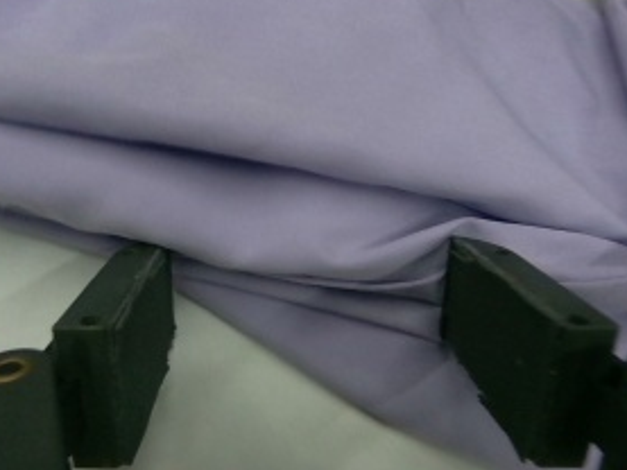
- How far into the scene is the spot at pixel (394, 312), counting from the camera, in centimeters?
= 9.8
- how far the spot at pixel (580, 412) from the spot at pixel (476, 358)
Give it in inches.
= 0.7
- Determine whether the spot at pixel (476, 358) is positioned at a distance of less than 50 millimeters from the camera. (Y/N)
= N.
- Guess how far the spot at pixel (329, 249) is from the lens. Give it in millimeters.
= 93
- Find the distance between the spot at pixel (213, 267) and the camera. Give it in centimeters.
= 9.4
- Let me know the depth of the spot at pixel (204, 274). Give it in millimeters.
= 93
